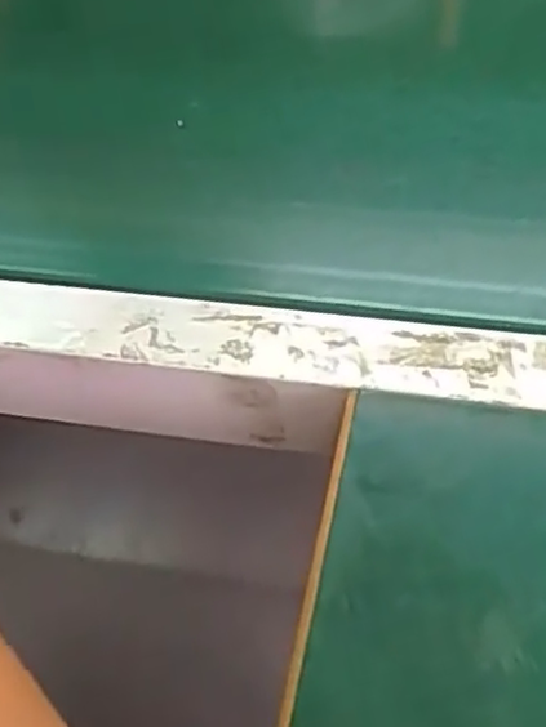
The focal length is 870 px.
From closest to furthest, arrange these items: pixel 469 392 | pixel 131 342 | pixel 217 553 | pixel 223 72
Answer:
pixel 469 392, pixel 131 342, pixel 223 72, pixel 217 553

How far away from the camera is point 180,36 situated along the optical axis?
2.822 feet

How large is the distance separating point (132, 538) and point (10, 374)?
80.7cm

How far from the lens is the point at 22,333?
0.416 meters

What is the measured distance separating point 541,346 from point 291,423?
0.386 feet

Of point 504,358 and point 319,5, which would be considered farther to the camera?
point 319,5

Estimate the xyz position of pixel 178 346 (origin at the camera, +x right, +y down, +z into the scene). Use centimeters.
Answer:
(-4.2, -0.9, 40.1)

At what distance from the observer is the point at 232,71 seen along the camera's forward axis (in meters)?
0.890

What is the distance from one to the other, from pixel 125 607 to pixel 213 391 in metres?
0.811

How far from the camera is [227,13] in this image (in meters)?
0.808

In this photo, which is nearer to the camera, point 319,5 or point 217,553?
point 319,5

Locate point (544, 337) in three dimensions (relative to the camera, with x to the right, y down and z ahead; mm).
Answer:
(119, -12, 378)

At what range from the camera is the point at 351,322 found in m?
0.396

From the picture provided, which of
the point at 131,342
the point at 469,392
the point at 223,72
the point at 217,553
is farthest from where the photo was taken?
the point at 217,553

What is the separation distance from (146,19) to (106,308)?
537 mm

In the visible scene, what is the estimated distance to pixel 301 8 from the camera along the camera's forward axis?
784 mm

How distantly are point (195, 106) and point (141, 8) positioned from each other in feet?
0.442

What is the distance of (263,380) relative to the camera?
38.8 cm

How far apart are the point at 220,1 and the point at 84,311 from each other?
1.606 ft

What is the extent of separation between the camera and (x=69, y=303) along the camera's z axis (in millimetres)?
429

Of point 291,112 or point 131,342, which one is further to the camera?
point 291,112

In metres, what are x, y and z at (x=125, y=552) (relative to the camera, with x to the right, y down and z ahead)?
(-0.191, 0.243, 1.203)

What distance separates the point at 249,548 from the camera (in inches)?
44.93
